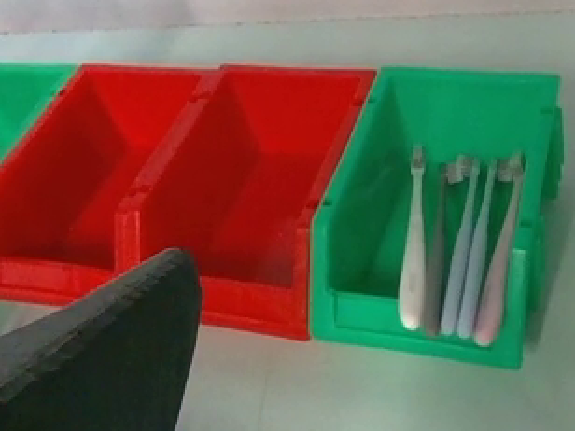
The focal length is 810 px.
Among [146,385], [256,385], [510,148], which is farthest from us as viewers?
[510,148]

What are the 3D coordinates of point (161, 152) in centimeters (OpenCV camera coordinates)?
(-7.8, -4.1, 52.9)

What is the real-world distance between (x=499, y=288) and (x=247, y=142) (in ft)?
0.821

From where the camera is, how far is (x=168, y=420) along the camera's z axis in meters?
0.139

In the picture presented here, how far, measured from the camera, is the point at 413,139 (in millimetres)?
548

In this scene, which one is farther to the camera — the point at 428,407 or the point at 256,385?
the point at 256,385

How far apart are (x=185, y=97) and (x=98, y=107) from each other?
7.6cm

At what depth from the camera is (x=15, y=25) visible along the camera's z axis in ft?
2.920

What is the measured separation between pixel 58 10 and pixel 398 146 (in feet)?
1.543

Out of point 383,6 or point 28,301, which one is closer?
point 28,301

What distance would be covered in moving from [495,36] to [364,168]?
242 millimetres

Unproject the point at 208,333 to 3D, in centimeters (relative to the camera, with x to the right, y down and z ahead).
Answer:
(-4.7, 7.3, 52.4)

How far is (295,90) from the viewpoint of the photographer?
0.563 metres

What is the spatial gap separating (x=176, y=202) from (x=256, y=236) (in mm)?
63

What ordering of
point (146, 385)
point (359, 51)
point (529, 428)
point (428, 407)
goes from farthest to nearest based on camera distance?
point (359, 51) → point (428, 407) → point (529, 428) → point (146, 385)

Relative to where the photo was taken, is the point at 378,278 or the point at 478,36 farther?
the point at 478,36

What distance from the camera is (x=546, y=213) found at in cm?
50.9

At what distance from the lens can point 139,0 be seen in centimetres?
81.4

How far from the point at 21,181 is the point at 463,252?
31.0cm

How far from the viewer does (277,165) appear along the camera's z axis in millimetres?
607

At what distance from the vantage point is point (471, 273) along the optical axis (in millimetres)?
424

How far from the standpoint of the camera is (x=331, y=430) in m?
0.451

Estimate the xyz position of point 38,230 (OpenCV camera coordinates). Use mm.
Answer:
(-171, 9, 596)
